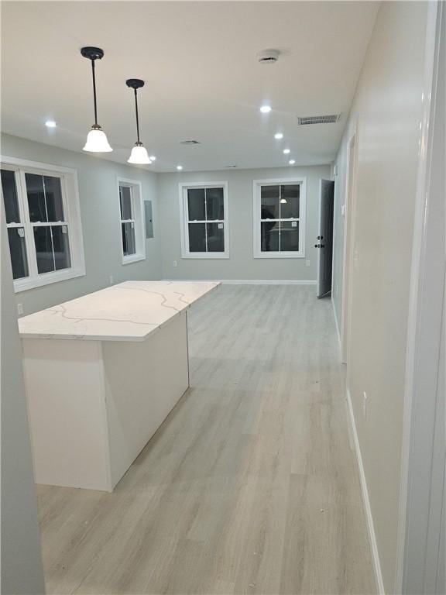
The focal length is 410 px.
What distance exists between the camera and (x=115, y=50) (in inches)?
94.6

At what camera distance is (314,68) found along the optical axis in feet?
8.99

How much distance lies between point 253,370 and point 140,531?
2127mm

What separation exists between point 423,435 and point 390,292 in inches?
22.6

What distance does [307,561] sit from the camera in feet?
5.71

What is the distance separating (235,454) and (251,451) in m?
0.11

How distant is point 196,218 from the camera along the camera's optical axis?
8.85m

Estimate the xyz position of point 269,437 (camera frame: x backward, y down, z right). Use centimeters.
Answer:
(-273, 94, 31)

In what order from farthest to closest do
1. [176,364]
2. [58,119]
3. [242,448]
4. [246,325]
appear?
[246,325]
[58,119]
[176,364]
[242,448]

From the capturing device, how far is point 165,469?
2398mm

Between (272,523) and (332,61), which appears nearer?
(272,523)

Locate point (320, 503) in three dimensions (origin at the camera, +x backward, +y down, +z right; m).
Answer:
(-2.09, 1.06, 0.50)

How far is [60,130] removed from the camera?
4.43m

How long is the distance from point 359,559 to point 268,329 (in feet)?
11.9

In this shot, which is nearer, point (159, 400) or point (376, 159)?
point (376, 159)

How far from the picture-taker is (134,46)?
2.35 metres

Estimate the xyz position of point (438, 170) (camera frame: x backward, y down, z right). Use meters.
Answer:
(-0.99, -0.31, 0.52)

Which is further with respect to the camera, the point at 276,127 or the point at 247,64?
the point at 276,127

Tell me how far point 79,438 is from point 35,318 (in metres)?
0.74

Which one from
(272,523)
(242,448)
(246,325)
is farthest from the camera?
(246,325)

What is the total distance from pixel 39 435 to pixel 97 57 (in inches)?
87.9

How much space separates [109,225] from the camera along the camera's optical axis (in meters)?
6.76

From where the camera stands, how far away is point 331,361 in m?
4.10
